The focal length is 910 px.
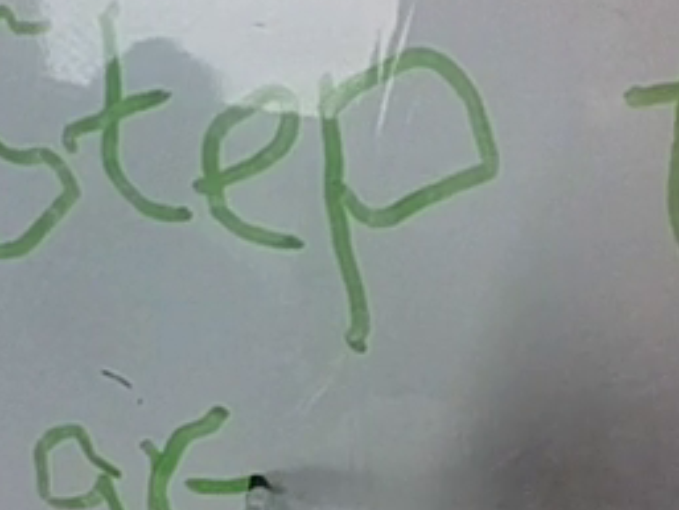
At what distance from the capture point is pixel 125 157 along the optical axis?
13.3cm

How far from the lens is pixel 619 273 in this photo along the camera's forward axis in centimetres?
12.8

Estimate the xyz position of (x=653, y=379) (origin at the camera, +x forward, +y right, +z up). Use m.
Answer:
(0.132, 0.048, -0.019)

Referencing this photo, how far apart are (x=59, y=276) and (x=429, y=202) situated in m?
0.06

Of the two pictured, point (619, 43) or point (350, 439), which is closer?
point (619, 43)

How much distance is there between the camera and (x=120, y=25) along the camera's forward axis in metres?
0.13

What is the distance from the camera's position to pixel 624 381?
133mm

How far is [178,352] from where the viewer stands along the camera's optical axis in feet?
0.46

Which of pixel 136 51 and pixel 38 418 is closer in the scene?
pixel 136 51

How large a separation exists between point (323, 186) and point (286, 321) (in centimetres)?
2.2

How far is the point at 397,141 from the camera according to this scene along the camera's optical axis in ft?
0.42

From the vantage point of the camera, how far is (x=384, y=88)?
4.94 inches

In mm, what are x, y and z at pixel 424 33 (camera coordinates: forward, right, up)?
(122, 12, 30)

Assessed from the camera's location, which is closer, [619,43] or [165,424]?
[619,43]

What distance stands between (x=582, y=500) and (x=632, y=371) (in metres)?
0.02

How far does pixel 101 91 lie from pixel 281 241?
35 millimetres

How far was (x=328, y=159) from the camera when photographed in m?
0.13

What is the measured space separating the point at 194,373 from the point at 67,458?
0.03 metres

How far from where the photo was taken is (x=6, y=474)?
0.15 meters

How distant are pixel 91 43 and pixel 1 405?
6.5 cm

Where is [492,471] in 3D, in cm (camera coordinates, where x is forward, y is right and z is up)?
(14.0, 2.4, -3.4)
